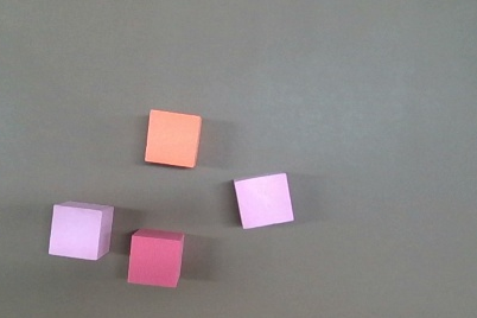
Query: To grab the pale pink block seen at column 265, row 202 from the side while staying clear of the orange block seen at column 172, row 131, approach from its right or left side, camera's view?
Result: right
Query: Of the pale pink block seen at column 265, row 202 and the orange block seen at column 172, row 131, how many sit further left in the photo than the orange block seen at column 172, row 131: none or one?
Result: none
